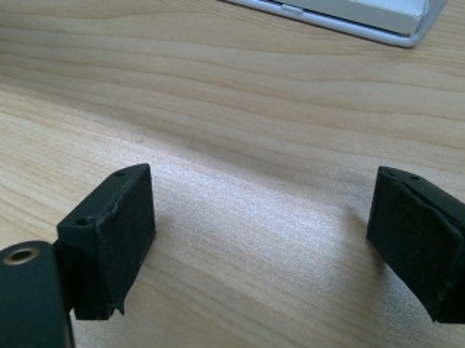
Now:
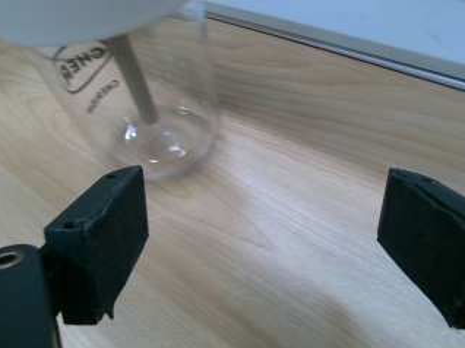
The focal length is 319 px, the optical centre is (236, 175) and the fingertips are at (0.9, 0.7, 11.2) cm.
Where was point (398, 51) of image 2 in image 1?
out of view
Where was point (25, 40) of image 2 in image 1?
out of view
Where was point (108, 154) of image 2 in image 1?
out of view
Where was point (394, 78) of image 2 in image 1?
[190, 2]
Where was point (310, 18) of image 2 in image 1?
out of view
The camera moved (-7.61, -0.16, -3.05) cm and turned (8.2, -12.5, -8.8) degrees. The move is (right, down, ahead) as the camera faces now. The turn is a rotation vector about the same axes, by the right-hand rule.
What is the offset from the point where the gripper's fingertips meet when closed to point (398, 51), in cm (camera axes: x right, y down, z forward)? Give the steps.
Same point in image 1: out of view, so can't triangulate
Estimated depth ≈ 19.6 cm
Right of the camera ≈ 10.1 cm
Down from the camera ≈ -7.7 cm
From the fingertips = (right, down, depth) - fingertips = (10.1, -7.7, 19.6) - (0.9, 0.7, 11.2) = (9.2, -8.4, 8.4) cm
Is that point where the fingertips would close? no
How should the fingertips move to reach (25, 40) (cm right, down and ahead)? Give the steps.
Same point in image 1: out of view, so can't triangulate
Estimated depth ≈ 9.8 cm
Right of the camera = (x - centre x) × depth / focal length = (25 - 236) × 9.8 / 319 = -6.5 cm
Down from the camera = (y - centre y) × depth / focal length = (40 - 175) × 9.8 / 319 = -4.1 cm
From the fingertips = (right, down, depth) - fingertips = (-6.5, -4.1, 9.8) - (0.9, 0.7, 11.2) = (-7.4, -4.8, -1.4) cm
Is that point where the fingertips would close? no
